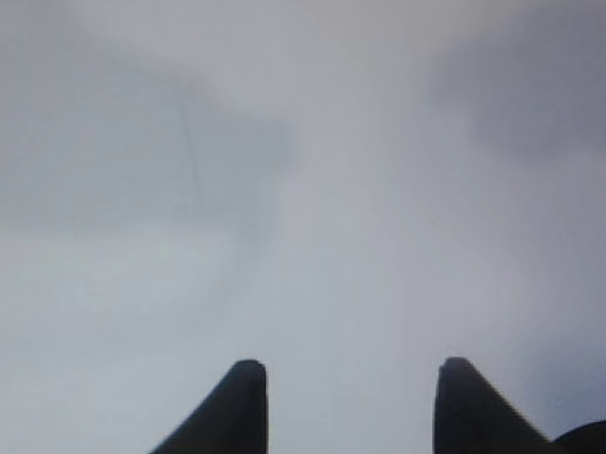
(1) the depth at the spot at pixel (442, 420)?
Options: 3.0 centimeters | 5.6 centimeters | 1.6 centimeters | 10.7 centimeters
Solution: 10.7 centimeters
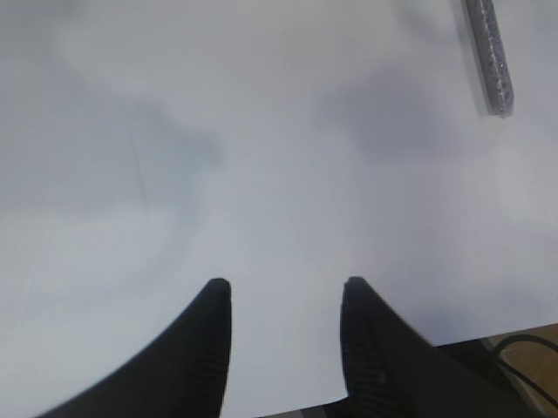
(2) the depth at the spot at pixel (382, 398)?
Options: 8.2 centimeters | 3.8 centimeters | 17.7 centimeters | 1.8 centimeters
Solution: 8.2 centimeters
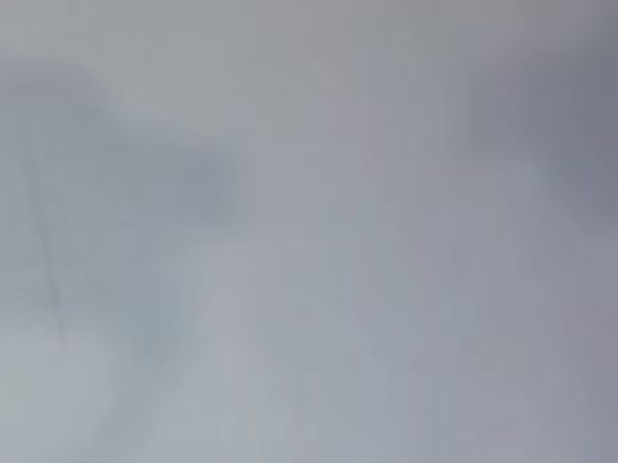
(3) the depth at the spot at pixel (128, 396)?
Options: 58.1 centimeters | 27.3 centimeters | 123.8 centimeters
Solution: 27.3 centimeters
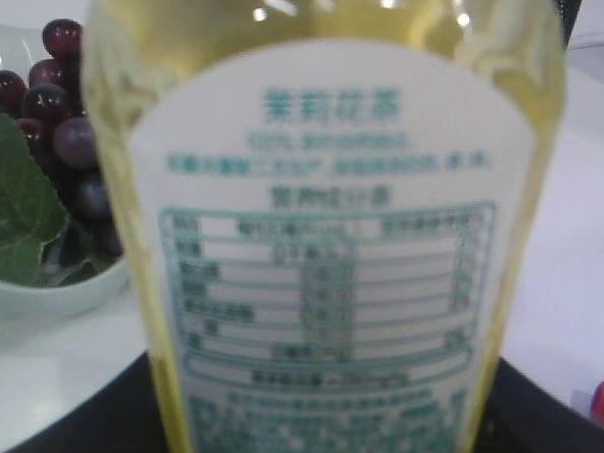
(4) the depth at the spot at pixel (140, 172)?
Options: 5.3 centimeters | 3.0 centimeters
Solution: 5.3 centimeters
